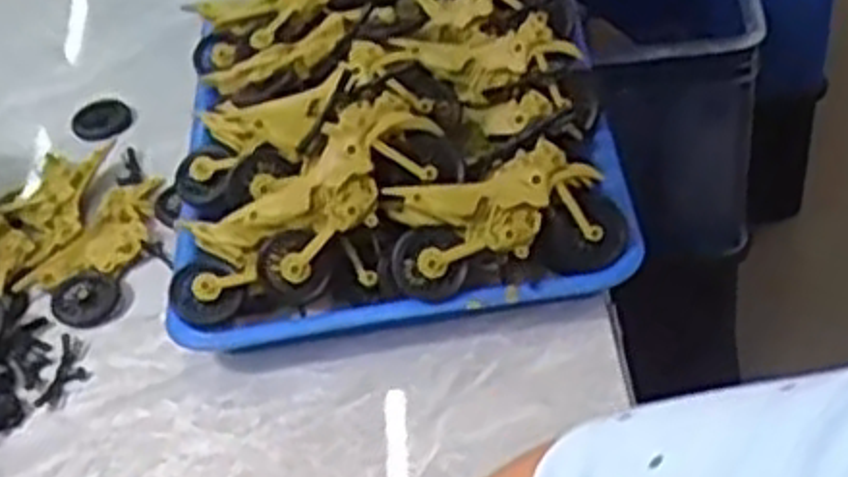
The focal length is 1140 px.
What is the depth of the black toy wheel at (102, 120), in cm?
76.4
